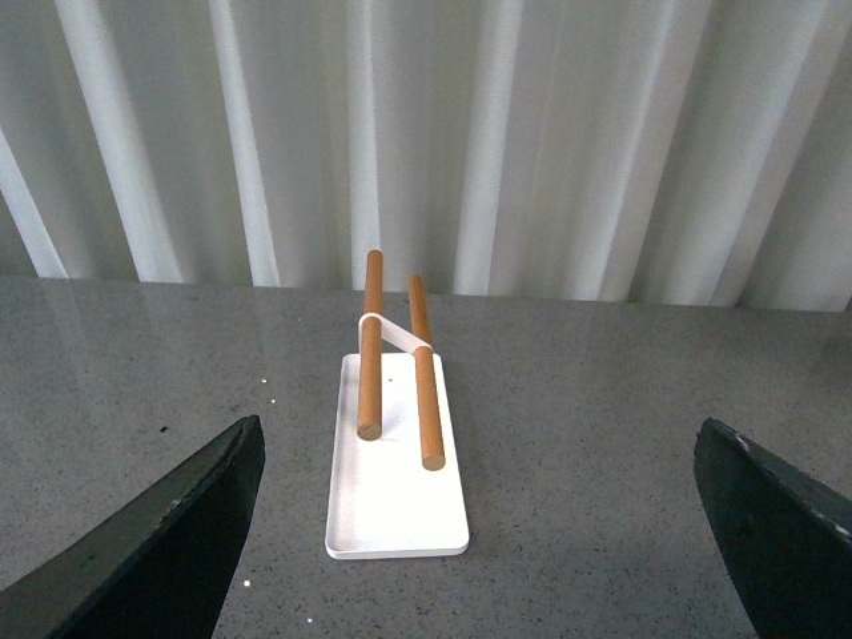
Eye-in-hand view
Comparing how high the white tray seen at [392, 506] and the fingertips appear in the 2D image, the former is lower.
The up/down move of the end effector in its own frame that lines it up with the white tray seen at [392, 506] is 26.3 centimeters down.
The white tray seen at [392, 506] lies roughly 34.2 centimeters from the fingertips.
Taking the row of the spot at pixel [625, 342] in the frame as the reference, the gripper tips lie below it.
